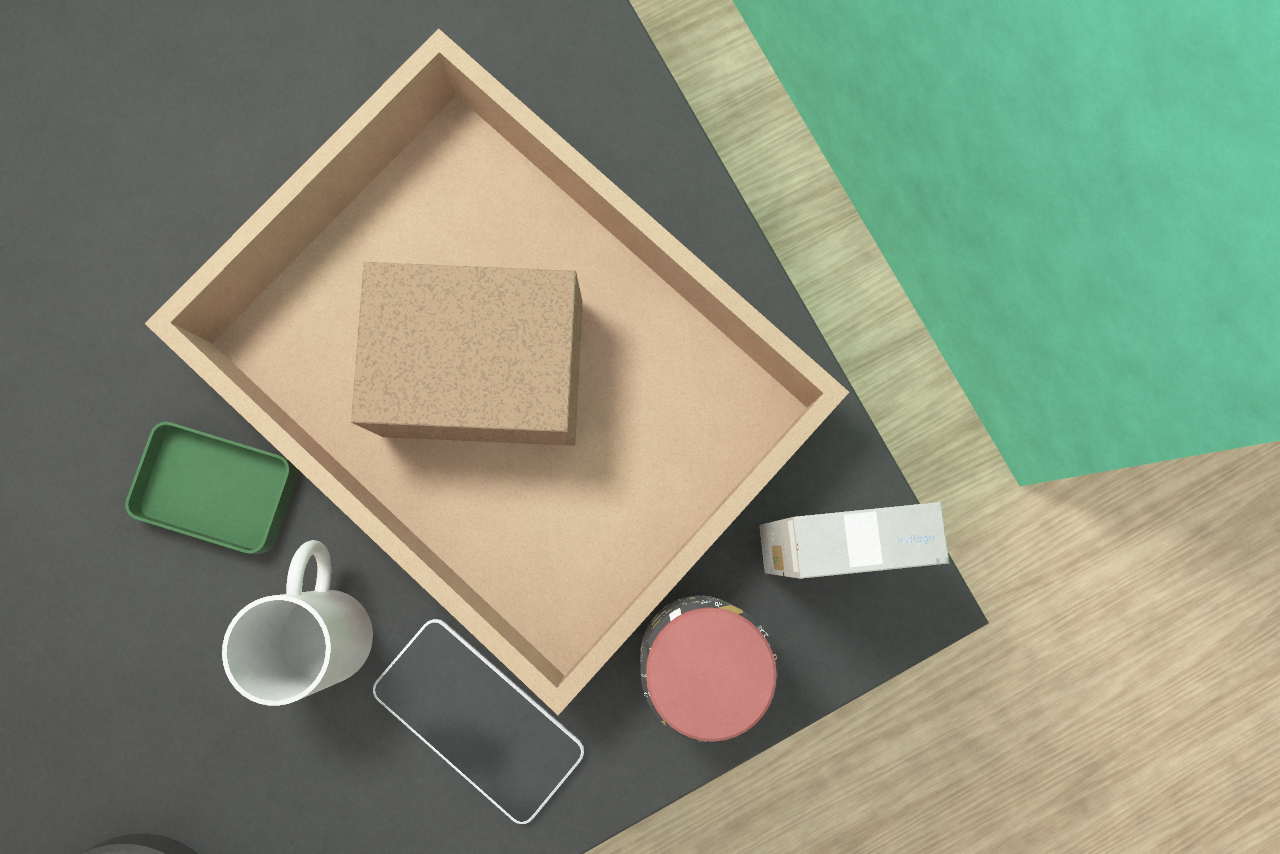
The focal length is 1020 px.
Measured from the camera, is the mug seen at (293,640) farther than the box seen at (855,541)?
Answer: Yes
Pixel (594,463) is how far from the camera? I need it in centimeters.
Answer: Around 78.5 cm
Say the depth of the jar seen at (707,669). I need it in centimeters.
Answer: Around 64.7 cm
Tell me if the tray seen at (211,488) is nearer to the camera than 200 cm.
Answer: Yes
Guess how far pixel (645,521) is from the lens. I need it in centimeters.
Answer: Around 78.0 cm
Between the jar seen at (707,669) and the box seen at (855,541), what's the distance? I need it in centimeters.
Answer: Around 12.6 cm
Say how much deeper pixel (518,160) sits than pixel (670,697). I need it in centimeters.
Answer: Around 17.0 cm
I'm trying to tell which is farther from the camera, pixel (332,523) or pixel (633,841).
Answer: Pixel (633,841)
